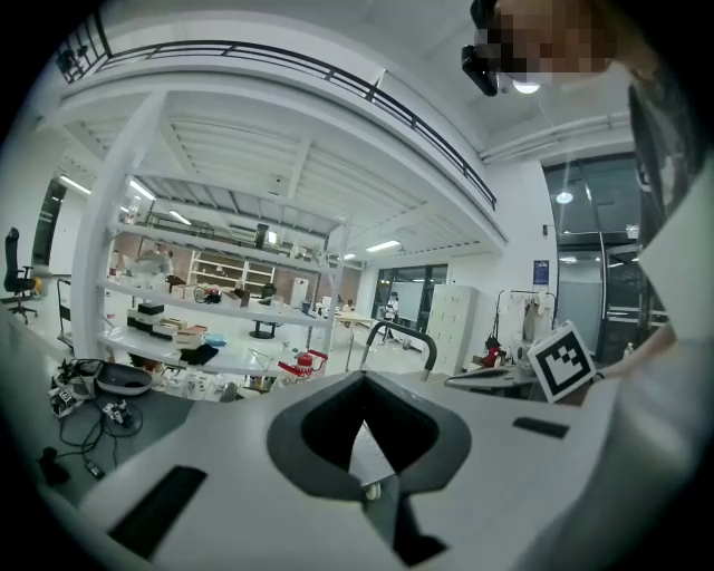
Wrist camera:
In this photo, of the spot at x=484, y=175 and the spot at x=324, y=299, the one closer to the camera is the spot at x=484, y=175.
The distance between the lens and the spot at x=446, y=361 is 3.13 m.
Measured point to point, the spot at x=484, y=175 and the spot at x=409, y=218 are 2.54 m apart.
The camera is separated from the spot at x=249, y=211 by 1.36 m.
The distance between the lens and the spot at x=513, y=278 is 2.59 m.
